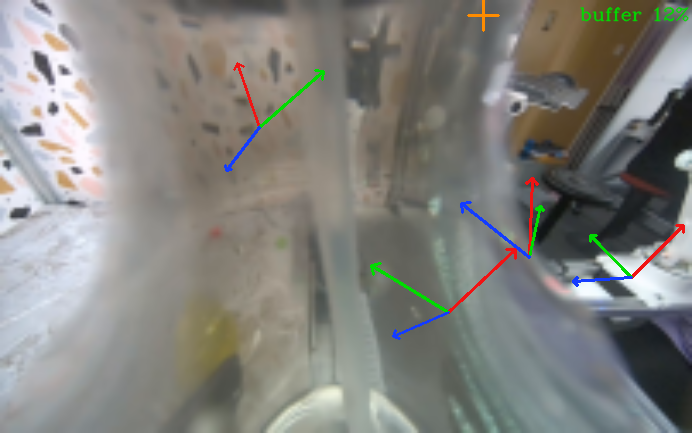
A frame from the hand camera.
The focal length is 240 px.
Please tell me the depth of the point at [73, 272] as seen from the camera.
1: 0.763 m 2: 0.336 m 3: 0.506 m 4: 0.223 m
3
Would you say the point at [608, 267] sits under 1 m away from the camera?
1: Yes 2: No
1
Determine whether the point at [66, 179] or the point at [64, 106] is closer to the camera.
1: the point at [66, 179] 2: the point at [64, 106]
2
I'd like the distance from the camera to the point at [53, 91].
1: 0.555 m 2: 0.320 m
1
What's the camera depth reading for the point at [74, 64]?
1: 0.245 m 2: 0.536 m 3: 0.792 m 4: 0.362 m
2
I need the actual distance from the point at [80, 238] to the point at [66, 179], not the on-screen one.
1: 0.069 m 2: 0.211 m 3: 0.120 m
2
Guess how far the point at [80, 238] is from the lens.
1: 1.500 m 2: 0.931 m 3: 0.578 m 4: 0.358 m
3
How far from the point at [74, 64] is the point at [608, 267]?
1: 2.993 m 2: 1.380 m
2
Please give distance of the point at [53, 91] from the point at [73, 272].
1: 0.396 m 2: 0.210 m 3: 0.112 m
1
